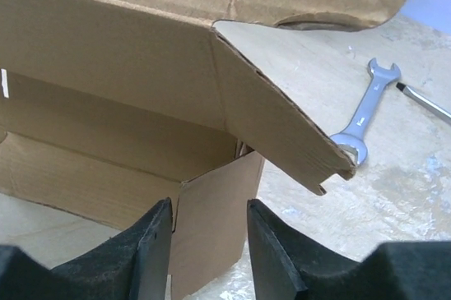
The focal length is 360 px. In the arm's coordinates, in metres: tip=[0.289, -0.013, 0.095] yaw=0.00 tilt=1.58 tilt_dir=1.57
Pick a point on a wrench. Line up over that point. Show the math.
Wrench: at (347, 139)
Where the gripper would land: (210, 186)
Gap right in the picture ~ 0.124 m
Gap up in the picture ~ 0.114 m
Picture right, in the arm's axes = (cos(yaw), sin(yaw)) = (cos(0.00), sin(0.00)) = (1.000, 0.000)
Picture up, in the arm's axes = (-sin(yaw), cos(yaw)) = (0.000, 1.000)
Move = gap right * picture right + gap up * picture up = 0.124 * (1.000, 0.000) + 0.114 * (0.000, 1.000) = (0.124, 0.114) m
New position = tip + move = (0.289, -0.013) + (0.124, 0.114) = (0.413, 0.101) m
Distance to move = sqrt(0.124**2 + 0.114**2) = 0.168 m
Lined up before moving (within 0.02 m)? 0.168 >= 0.02, so no
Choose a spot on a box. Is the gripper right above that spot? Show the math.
Box: at (66, 11)
Where the gripper would land: (210, 186)
Gap right in the picture ~ -0.048 m
Gap up in the picture ~ 0.008 m
Picture right, in the arm's axes = (cos(yaw), sin(yaw)) = (cos(0.00), sin(0.00)) = (1.000, 0.000)
Picture up, in the arm's axes = (-sin(yaw), cos(yaw)) = (0.000, 1.000)
Move = gap right * picture right + gap up * picture up = -0.048 * (1.000, 0.000) + 0.008 * (0.000, 1.000) = (-0.048, 0.008) m
New position = tip + move = (0.289, -0.013) + (-0.048, 0.008) = (0.241, -0.005) m
Distance to move = sqrt((-0.048)**2 + 0.008**2) = 0.049 m
Lined up (within 0.02 m)? 0.049 >= 0.02, so no
